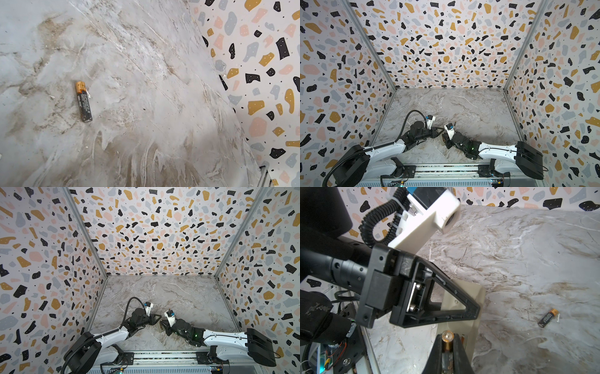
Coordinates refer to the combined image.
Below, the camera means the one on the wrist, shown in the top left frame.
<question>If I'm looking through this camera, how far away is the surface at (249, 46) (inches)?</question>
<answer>about 25.9 in</answer>
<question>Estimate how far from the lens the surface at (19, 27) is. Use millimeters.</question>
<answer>about 225 mm</answer>
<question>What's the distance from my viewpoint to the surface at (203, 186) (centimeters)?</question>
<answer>about 34.3 cm</answer>
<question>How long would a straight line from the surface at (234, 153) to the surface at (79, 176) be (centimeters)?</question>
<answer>about 41.5 cm</answer>
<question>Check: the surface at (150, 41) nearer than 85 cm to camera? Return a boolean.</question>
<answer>true</answer>
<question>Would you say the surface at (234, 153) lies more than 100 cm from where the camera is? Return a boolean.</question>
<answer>false</answer>
